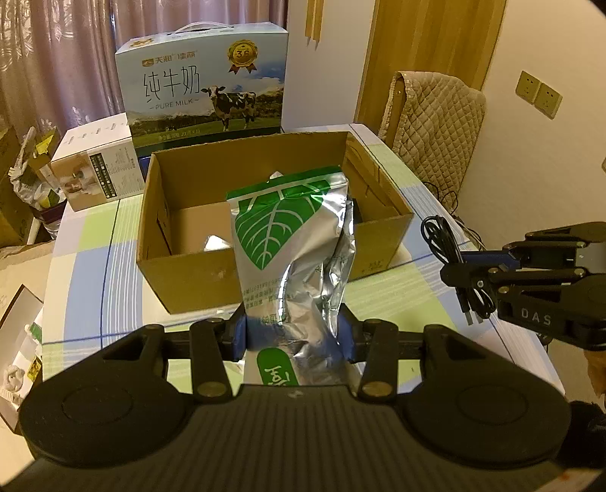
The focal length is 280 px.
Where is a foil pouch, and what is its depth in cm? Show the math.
Position in the image: (291, 224)
Opposite edges: (240, 285), (348, 275)
Span in the image = √((348 − 240)² + (285 − 275)²) = 108 px
True span ≈ 5.4 cm
Distance = focal length × true span ÷ span in the image = 280 × 5.4 ÷ 108 = 14.0 cm
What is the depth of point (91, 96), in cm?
102.8
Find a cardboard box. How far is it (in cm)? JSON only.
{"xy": [171, 75], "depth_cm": 34.5}
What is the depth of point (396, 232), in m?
0.35
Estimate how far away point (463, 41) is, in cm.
57.9
